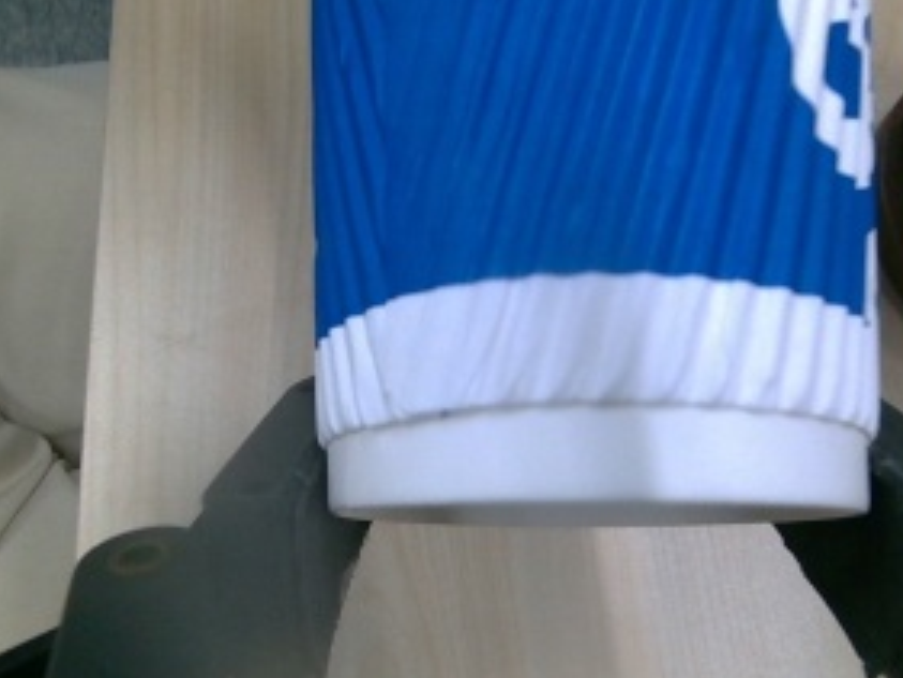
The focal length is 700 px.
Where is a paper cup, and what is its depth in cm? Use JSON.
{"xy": [596, 149], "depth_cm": 5.9}
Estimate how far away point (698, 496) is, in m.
0.06
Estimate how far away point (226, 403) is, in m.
0.18
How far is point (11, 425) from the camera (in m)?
0.30
